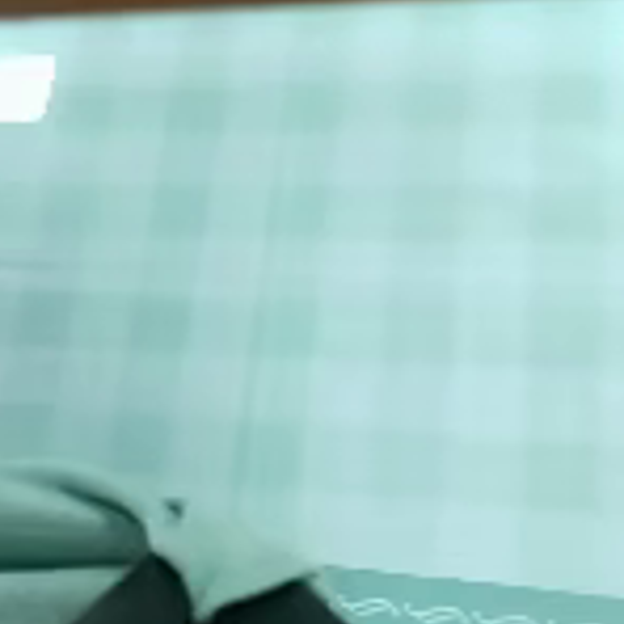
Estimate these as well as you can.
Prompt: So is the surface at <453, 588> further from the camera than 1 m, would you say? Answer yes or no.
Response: No

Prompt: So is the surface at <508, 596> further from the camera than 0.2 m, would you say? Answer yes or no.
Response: Yes

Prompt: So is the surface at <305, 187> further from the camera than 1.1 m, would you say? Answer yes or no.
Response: No

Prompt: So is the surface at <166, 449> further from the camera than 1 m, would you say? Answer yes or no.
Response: No

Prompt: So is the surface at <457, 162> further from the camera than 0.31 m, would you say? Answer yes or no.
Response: Yes

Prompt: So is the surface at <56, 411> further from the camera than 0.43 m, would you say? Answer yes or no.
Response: Yes

